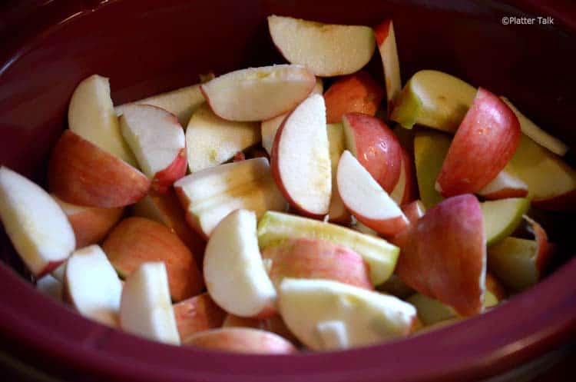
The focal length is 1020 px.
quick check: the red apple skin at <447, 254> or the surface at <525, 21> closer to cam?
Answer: the red apple skin at <447, 254>
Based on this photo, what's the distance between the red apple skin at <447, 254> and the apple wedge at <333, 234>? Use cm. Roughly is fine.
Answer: 6 cm
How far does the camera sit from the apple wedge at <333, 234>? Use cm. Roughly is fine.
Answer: 52 cm
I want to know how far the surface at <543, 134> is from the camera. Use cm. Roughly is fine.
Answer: 59 cm
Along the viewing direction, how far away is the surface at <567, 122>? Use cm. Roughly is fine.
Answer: 58 cm
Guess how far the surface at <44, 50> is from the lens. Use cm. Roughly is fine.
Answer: 56 cm
